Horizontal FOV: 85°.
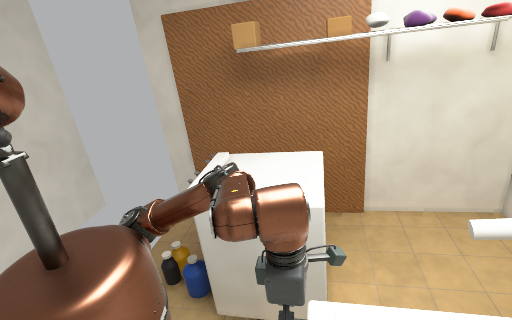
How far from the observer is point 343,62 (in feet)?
7.85

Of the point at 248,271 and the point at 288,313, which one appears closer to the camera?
the point at 288,313

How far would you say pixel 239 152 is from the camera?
2.95 m

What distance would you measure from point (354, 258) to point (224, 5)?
7.952ft

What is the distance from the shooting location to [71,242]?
76.2 centimetres

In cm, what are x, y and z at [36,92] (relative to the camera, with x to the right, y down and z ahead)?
(-225.9, -69.5, 288.8)

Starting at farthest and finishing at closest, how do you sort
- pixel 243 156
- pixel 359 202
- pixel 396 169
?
pixel 359 202 → pixel 396 169 → pixel 243 156

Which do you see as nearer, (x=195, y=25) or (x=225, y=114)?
(x=195, y=25)

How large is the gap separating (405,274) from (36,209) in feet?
7.84

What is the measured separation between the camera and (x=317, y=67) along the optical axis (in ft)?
8.04

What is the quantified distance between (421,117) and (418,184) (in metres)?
0.68

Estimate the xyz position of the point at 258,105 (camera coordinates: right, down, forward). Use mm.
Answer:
(24, -524, 2698)

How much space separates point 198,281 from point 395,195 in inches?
81.04

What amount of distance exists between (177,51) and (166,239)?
6.182 feet

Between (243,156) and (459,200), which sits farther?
(459,200)

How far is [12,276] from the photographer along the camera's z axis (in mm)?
661

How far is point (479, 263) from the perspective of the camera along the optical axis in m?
2.18

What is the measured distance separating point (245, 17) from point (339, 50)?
0.85 m

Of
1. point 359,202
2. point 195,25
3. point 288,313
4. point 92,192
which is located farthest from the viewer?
point 92,192

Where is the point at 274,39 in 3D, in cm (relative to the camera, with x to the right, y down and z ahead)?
(16.0, -104.3, 242.9)

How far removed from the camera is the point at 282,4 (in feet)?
7.57

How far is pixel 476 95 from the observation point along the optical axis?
7.659 ft

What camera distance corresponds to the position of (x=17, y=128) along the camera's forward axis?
2699 mm
